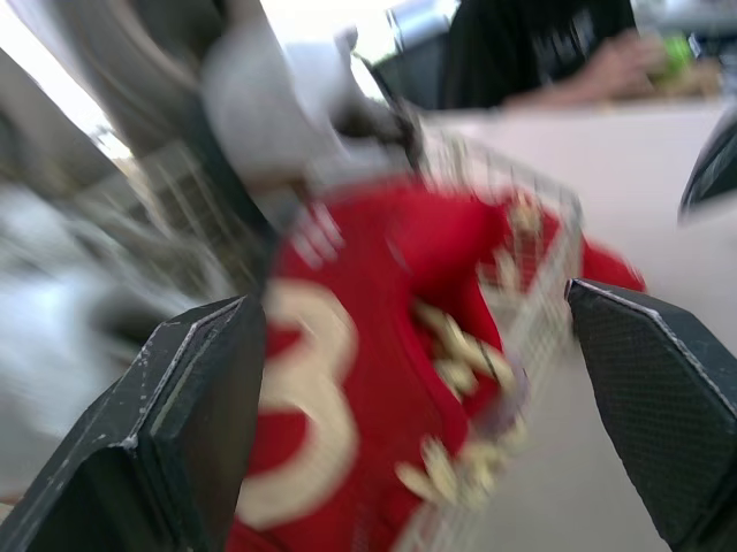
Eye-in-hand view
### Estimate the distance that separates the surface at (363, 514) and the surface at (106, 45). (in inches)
7.1 inches

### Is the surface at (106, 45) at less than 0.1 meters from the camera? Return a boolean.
False

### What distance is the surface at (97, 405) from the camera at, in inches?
2.4 inches

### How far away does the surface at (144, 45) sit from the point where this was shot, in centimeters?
17.6 centimeters

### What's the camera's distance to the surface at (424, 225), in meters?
0.125 meters

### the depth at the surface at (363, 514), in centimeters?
12.3 centimeters

